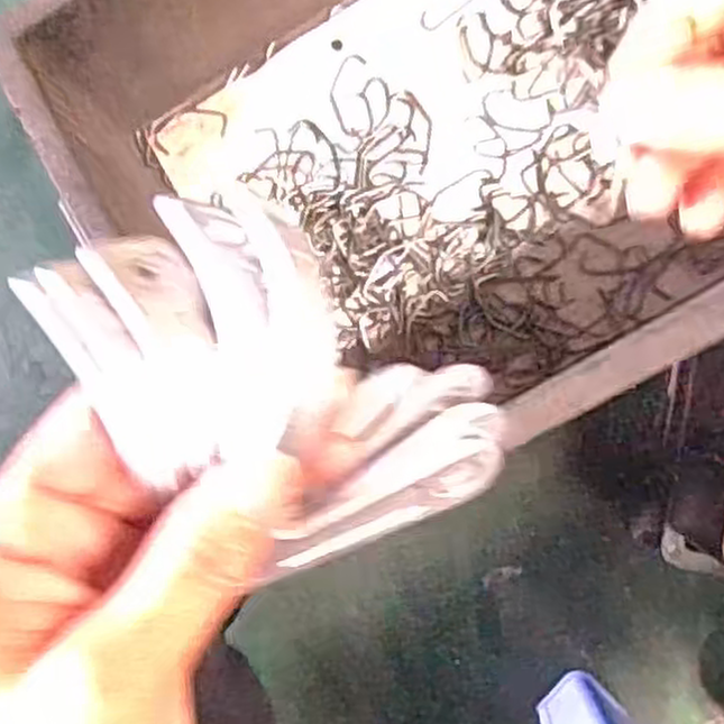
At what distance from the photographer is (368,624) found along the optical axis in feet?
2.16

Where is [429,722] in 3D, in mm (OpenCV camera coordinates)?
(52, 279, 651)

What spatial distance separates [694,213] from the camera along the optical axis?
8.95 inches

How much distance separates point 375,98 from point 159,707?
0.34 metres

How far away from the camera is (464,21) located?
1.441ft

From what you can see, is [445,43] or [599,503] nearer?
[445,43]

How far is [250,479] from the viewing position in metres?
0.17

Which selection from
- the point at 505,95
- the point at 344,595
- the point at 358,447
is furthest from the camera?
the point at 344,595

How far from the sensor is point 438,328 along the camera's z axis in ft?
1.40

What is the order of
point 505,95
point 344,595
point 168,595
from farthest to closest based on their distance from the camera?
point 344,595
point 505,95
point 168,595

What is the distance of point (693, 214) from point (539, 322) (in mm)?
196

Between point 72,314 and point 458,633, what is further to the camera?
point 458,633

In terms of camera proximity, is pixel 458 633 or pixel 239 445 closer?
pixel 239 445

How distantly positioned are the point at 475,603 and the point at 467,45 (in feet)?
1.35

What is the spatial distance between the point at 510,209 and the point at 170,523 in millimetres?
304

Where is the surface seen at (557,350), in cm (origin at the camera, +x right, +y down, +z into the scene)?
(9.3, -0.4, 42.0)

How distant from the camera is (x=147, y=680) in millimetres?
163

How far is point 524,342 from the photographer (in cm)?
42.2

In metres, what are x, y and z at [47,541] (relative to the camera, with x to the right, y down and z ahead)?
(-0.066, 0.038, 0.173)

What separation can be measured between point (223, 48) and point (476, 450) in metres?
0.30

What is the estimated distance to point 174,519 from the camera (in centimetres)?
17.1

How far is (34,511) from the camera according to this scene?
0.566 ft

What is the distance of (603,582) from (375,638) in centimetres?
18.0
